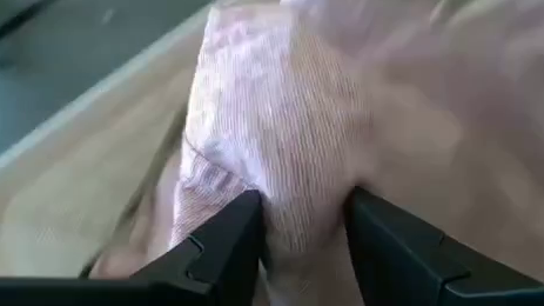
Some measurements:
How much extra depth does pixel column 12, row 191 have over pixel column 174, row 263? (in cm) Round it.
16 cm.

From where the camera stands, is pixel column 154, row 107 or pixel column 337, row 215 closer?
Pixel column 337, row 215.

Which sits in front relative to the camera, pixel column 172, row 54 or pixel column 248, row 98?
Pixel column 248, row 98.

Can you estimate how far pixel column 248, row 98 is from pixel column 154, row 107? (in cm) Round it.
16 cm.

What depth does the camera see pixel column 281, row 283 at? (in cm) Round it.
10 cm.

